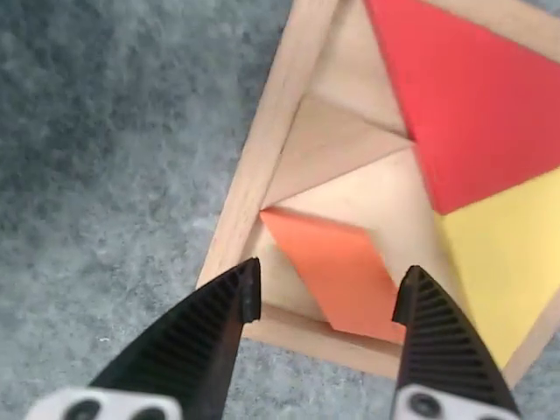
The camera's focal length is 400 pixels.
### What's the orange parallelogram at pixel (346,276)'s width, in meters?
0.025

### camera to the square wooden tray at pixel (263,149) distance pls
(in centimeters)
11.6

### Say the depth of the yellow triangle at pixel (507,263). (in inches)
4.9

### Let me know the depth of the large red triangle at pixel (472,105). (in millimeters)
111

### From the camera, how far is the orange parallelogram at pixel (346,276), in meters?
0.127

